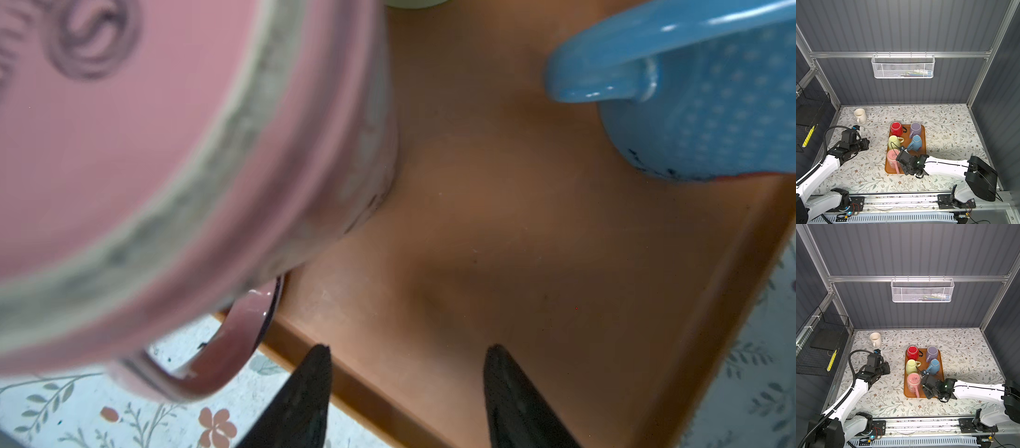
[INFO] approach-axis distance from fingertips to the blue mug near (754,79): 1 inch
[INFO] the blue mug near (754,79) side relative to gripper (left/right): right
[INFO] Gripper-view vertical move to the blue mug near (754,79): up
